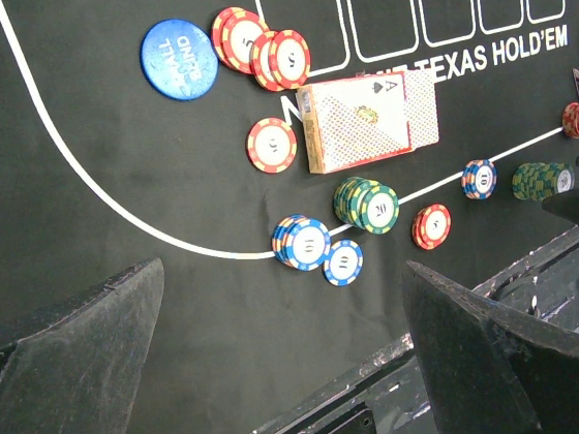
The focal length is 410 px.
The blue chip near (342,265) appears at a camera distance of 34 cm.
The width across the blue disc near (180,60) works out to 5 cm.
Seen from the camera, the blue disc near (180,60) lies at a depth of 26 cm.
